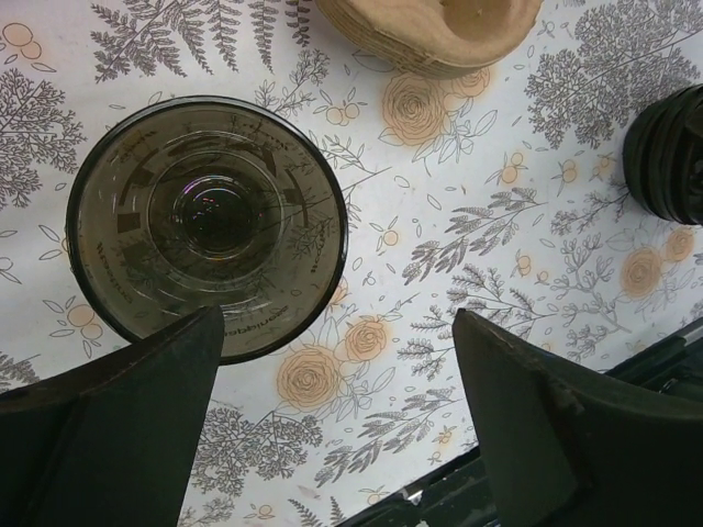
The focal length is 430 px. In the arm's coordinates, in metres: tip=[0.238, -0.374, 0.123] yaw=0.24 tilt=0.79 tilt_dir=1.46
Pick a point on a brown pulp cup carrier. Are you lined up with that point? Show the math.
Brown pulp cup carrier: pixel (437, 38)
Spot straight below the gripper: (332, 314)
Error right in the picture ≈ 0.052 m
Error up in the picture ≈ 0.107 m
Picture right, in the arm's axes = (cos(yaw), sin(yaw)) = (cos(0.24), sin(0.24)) = (0.971, 0.238)
Picture up, in the arm's axes = (-sin(yaw), cos(yaw)) = (-0.238, 0.971)
Move = error right × picture right + error up × picture up = 0.052 × (0.971, 0.238) + 0.107 × (-0.238, 0.971) = (0.025, 0.116) m
New position = tip + move = (0.238, -0.374) + (0.025, 0.116) = (0.263, -0.258) m
Distance to move = √(0.025² + 0.116²) = 0.119 m
Lined up (within 0.02 m)? 0.119 ≥ 0.02, so no
